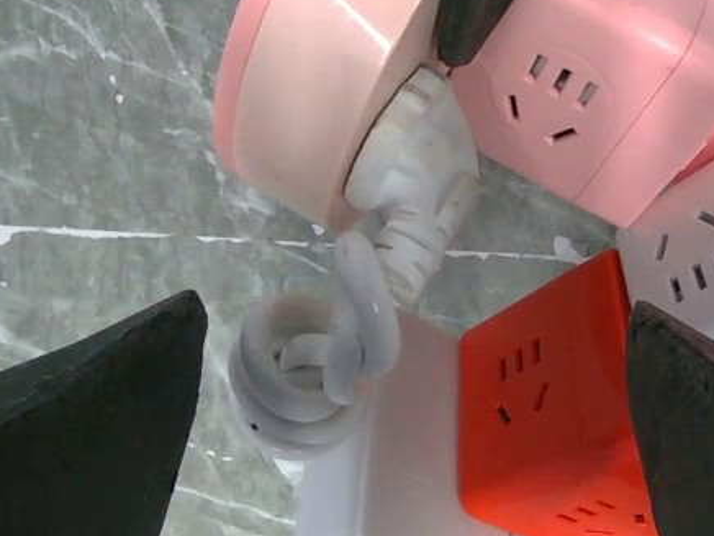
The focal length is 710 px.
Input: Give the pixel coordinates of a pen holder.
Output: Pen holder not found
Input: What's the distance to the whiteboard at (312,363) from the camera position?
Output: Not in the image
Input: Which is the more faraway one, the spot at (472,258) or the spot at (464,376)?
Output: The spot at (472,258)
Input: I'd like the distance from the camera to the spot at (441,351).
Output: 21.2 centimeters
